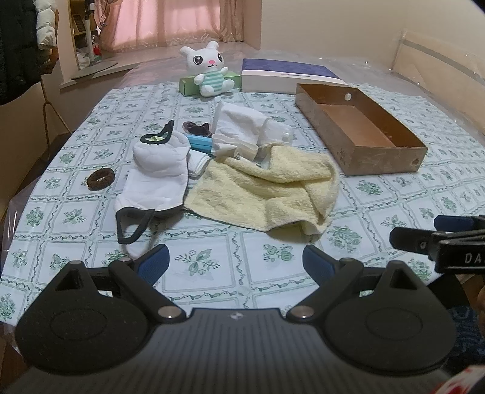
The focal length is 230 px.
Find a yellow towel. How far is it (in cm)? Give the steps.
Pixel: (241, 193)
Endpoints: (204, 172), (335, 202)
Size in pixels = sqrt((335 - 204)^2 + (202 - 172)^2) = 134 px
True size: about 20.0 cm
Depth = focal length * true size / size in pixels = 230 * 20.0 / 134 = 34.3 cm
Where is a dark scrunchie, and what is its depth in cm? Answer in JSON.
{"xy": [102, 178], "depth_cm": 34.0}
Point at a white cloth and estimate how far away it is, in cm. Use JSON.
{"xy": [157, 181], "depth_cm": 34.1}
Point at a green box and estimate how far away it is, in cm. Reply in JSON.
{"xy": [187, 88], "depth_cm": 63.2}
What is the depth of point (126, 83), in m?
0.759
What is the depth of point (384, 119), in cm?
48.4
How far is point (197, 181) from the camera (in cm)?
36.0
